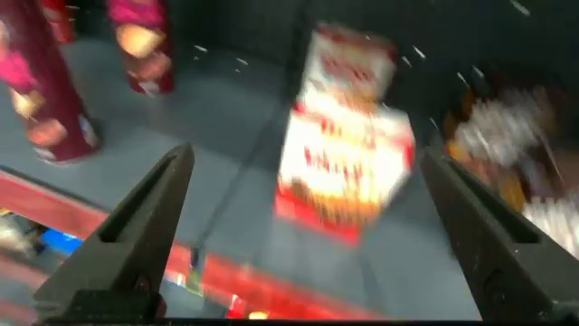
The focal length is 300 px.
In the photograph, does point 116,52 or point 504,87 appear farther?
point 116,52

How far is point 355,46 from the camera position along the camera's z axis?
0.36 metres

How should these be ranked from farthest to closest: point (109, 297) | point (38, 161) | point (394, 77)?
point (394, 77) > point (38, 161) > point (109, 297)

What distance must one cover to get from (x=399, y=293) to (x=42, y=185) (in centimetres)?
39.5

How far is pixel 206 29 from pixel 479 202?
0.47 meters

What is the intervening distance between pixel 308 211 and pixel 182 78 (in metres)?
0.31

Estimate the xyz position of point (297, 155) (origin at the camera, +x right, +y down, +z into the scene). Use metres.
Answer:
(0.008, -0.007, 0.271)

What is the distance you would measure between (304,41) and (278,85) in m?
0.08

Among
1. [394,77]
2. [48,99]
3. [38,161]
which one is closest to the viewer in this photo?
[48,99]

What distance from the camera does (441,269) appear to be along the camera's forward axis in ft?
1.06

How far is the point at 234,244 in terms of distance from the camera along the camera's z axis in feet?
1.00

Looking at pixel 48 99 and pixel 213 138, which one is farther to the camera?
pixel 213 138

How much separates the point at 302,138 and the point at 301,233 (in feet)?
0.40

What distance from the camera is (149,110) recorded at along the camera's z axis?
41.5 cm

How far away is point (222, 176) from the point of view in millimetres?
360

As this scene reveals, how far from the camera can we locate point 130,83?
0.42m

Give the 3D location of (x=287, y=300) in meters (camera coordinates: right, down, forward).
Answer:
(-0.001, 0.135, 0.291)

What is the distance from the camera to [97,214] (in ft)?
1.00

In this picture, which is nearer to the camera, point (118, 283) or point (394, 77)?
point (118, 283)

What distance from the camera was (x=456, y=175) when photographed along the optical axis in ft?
0.34

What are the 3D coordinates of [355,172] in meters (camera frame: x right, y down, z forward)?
(0.062, 0.009, 0.271)

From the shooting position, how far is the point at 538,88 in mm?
371

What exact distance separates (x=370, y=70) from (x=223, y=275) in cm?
30.2
